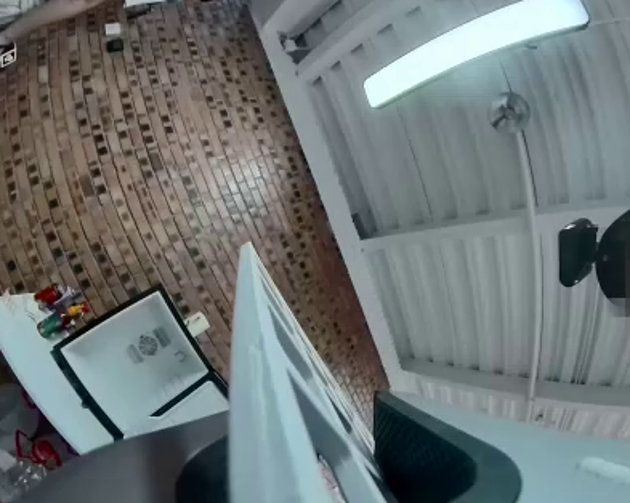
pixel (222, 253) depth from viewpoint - 4.4 feet
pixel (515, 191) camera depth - 4.0 feet
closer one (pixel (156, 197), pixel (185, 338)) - pixel (185, 338)
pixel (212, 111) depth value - 4.4 feet
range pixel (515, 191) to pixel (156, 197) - 6.7 feet
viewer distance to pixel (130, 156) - 3.5 feet
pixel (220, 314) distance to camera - 4.2 feet
